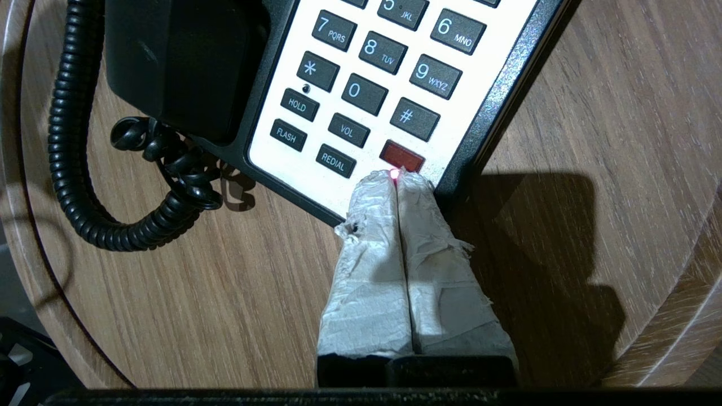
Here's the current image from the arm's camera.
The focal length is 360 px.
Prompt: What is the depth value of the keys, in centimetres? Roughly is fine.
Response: Approx. 13 cm

